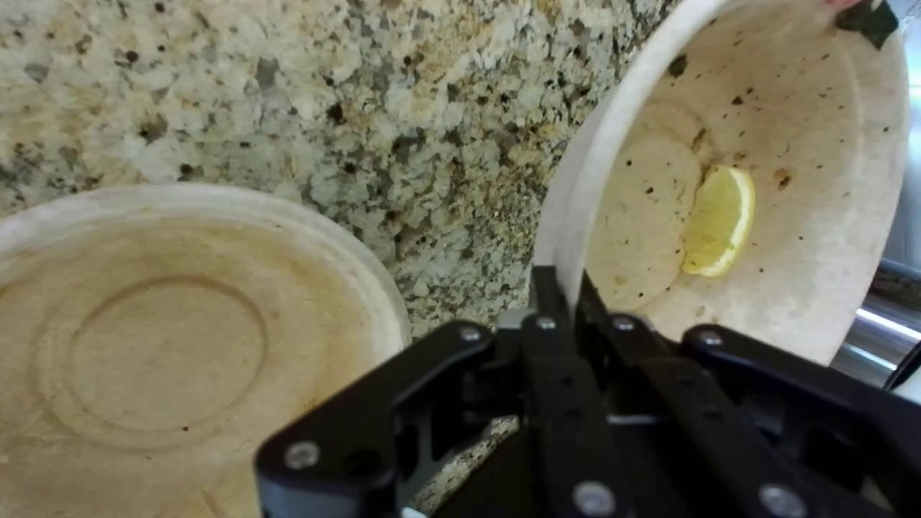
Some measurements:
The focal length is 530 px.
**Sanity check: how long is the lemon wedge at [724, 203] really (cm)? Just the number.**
5

